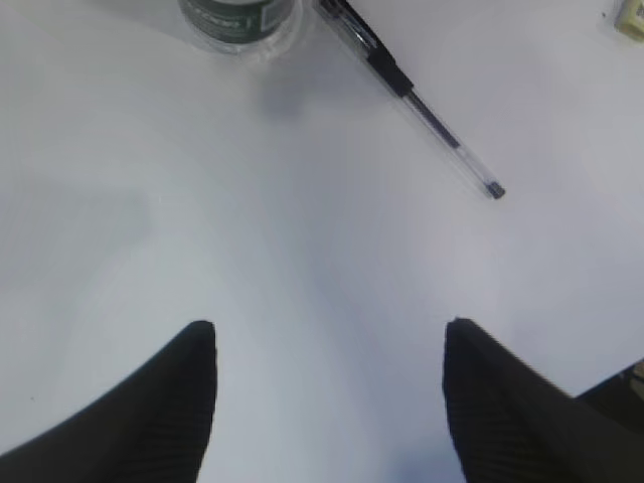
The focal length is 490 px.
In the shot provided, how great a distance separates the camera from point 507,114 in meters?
0.299

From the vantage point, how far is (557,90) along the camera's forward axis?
11.96 inches

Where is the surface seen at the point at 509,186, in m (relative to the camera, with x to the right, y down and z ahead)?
(0.114, -0.023, 0.303)

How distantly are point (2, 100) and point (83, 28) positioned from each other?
5.5cm

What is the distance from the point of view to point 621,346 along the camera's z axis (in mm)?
322

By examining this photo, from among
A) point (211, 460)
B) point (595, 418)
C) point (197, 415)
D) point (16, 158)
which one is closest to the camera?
point (595, 418)

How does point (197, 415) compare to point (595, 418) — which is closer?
point (595, 418)

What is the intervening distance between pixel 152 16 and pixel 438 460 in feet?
0.994

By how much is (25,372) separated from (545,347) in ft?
0.986

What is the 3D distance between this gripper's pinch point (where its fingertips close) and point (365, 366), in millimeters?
182

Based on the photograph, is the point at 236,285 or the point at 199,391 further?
the point at 236,285

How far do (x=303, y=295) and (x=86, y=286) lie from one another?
117 mm

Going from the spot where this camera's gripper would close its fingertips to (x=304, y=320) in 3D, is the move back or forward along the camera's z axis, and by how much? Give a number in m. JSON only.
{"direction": "forward", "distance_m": 0.165}

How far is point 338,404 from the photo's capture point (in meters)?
0.292

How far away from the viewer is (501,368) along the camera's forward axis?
92mm

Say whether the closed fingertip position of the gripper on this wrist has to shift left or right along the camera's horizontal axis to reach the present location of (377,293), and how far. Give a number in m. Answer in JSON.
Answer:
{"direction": "right", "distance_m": 0.030}

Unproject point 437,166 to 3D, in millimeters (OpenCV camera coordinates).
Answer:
(68, -35, 294)

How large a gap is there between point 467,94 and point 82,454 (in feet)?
0.911

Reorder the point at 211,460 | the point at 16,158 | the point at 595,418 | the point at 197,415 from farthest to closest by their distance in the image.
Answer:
the point at 211,460, the point at 16,158, the point at 197,415, the point at 595,418

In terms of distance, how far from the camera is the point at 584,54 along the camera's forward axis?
305 mm

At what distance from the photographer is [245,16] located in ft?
0.681

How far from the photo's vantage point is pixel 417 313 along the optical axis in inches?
11.70

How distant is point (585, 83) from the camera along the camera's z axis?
0.306 m

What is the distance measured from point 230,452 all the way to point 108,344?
0.092m

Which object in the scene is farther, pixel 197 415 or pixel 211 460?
pixel 211 460

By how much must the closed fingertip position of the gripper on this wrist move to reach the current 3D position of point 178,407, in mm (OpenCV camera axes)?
(-29, 2, -28)

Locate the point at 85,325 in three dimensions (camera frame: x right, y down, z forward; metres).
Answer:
(-0.127, 0.054, 0.267)
